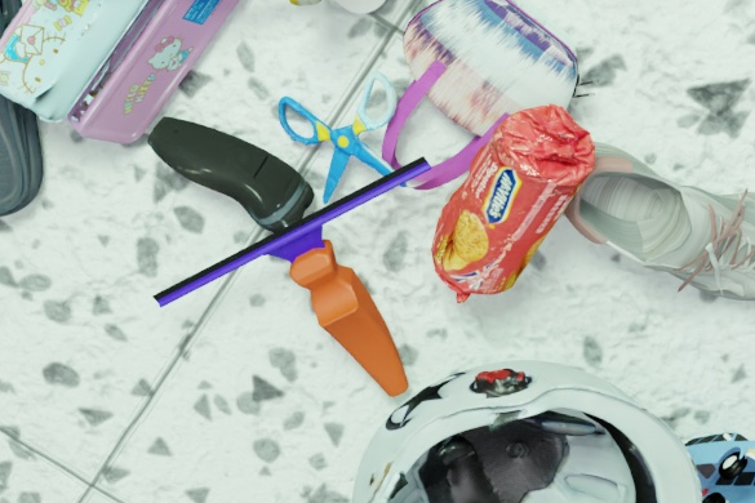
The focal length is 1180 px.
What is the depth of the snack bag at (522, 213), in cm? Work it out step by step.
Opposite edges: (569, 112), (448, 286)
True size ≈ 16.1 cm
Size in the image = √((569 − 448)² + (286 − 112)²) = 212 px
Depth = focal length × true size ÷ size in the image = 1180 × 16.1 ÷ 212 = 89.6 cm
